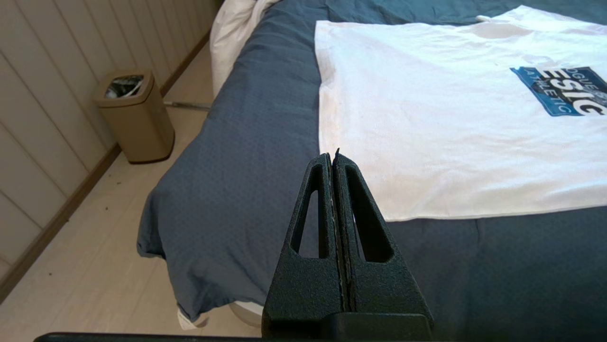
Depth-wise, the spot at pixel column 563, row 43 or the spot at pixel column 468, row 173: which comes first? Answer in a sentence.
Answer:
Weighing the spot at pixel column 563, row 43 against the spot at pixel column 468, row 173 for camera distance, the nearer is the spot at pixel column 468, row 173.
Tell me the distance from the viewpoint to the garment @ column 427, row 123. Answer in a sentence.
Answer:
The distance between the lens and the garment @ column 427, row 123 is 0.418 meters.
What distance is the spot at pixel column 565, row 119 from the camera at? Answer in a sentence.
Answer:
The photo places the spot at pixel column 565, row 119 at a depth of 0.434 meters.
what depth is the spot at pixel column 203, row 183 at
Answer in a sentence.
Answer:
Measured from the camera, the spot at pixel column 203, row 183 is 0.387 meters away.
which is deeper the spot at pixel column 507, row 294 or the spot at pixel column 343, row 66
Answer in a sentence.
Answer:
Between the spot at pixel column 507, row 294 and the spot at pixel column 343, row 66, the one lying at greater depth is the spot at pixel column 343, row 66.
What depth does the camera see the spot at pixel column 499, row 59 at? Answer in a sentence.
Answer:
The camera's distance to the spot at pixel column 499, row 59 comes out to 0.538 meters.
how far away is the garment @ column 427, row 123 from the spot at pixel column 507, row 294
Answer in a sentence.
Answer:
The distance from the spot at pixel column 507, row 294 to the garment @ column 427, row 123 is 0.226 meters.
